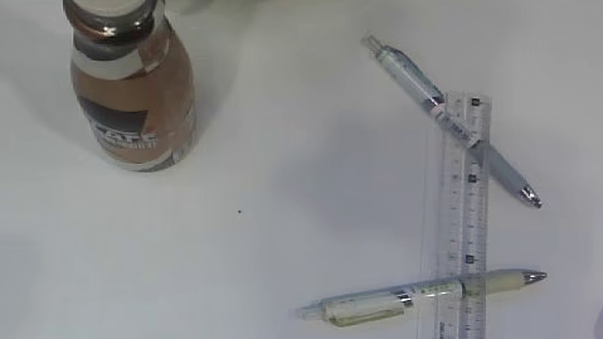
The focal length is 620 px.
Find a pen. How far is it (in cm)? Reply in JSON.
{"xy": [394, 61], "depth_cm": 39.3}
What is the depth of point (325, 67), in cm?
39.2
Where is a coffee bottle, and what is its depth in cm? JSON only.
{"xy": [131, 67], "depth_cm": 25.6}
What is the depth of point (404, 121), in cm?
39.0
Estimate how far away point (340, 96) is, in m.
0.389
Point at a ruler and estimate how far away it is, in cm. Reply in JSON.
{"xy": [463, 169], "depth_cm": 38.3}
